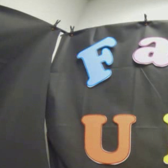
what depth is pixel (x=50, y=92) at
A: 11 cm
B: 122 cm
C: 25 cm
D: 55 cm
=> B: 122 cm
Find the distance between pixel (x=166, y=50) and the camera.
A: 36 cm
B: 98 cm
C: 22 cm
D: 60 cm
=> B: 98 cm
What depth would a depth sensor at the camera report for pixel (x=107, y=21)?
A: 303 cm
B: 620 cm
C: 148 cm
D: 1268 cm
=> C: 148 cm
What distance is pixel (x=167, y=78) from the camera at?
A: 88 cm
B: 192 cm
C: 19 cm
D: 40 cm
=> A: 88 cm
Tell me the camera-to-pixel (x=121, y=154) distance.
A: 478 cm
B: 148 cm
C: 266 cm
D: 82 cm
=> D: 82 cm
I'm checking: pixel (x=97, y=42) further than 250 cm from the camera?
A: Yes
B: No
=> B: No
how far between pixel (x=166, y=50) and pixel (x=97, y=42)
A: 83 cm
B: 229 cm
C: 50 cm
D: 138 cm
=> C: 50 cm
